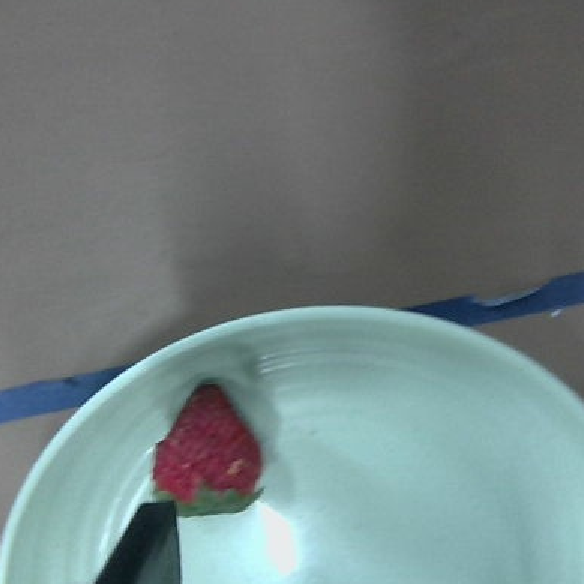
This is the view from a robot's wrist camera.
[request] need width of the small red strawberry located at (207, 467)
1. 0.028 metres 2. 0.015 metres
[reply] 1
